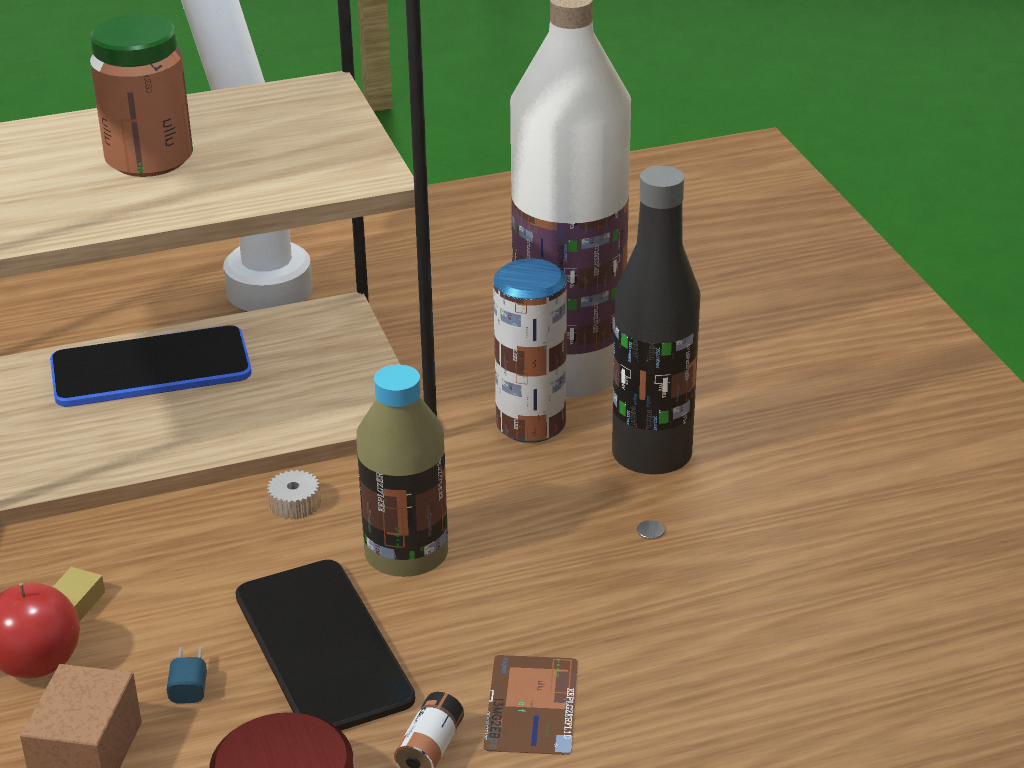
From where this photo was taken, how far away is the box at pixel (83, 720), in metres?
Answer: 1.15 meters
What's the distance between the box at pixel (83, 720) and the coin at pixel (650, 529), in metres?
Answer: 0.42 meters
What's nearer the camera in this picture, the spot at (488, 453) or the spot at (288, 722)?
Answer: the spot at (288, 722)
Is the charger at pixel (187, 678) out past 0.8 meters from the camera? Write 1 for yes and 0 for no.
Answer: 1
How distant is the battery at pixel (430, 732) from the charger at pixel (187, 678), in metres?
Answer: 0.16 meters
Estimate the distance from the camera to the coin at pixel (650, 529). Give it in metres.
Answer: 1.36 meters
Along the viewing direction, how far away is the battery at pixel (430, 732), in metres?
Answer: 1.17 meters
